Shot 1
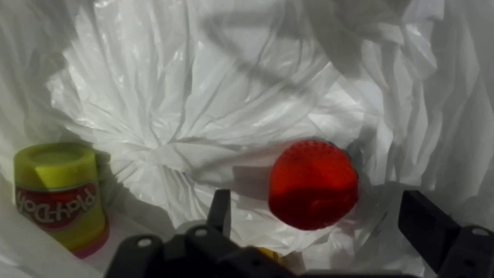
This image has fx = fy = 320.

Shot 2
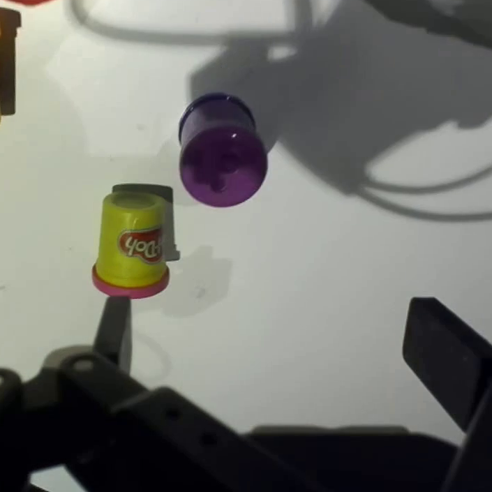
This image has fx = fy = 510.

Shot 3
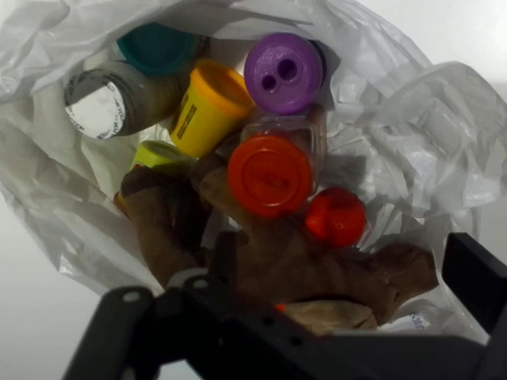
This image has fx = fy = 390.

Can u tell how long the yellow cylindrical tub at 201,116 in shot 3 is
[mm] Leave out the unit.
66
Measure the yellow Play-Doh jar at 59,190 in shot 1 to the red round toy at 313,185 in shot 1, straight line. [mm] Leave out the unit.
129
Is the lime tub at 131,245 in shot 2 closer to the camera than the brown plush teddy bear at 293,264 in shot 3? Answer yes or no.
No.
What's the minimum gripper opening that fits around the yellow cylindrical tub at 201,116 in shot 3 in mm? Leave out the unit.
43
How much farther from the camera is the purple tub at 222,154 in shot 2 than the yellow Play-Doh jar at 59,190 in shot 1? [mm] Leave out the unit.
90
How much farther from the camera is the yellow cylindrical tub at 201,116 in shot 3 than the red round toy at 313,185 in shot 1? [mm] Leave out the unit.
106
